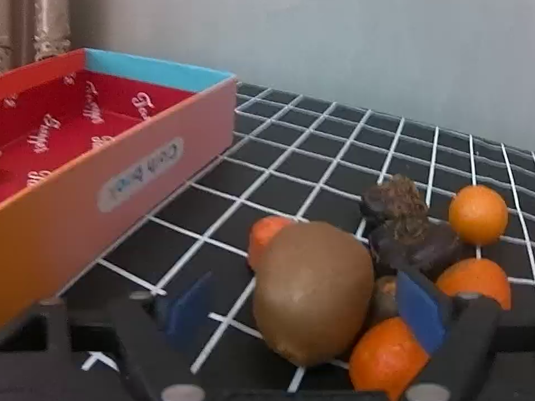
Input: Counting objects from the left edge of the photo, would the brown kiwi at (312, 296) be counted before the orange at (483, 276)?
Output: Yes
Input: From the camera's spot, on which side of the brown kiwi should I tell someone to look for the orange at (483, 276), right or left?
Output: Right
